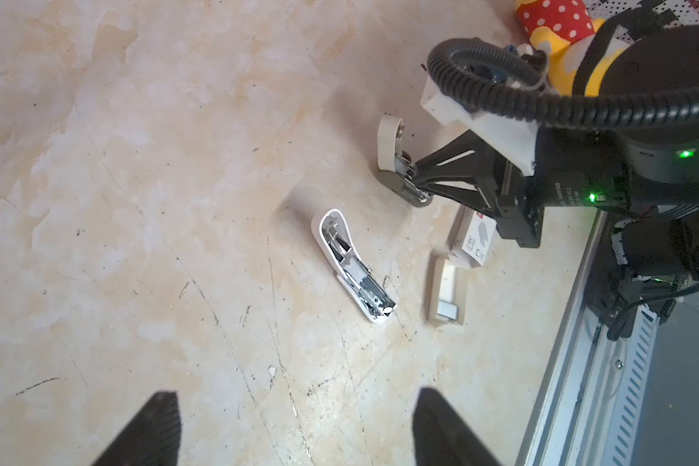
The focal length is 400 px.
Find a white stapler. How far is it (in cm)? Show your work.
Location: (355, 267)
Edges: (321, 215), (385, 319)
Apparent span = √((385 - 321)² + (319 - 215)²) = 122 px
True span ≈ 10.6 cm
Distance from the camera = focal length · true span / apparent span = 400 · 10.6 / 122 = 34.8 cm
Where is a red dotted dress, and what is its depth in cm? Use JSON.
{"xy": [556, 7], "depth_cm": 48.4}
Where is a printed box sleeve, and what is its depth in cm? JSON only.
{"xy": [474, 240], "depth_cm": 39.9}
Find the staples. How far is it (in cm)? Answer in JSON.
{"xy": [449, 310], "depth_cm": 38.0}
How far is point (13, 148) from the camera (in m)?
0.28
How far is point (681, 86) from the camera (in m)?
0.18
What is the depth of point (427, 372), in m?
0.36
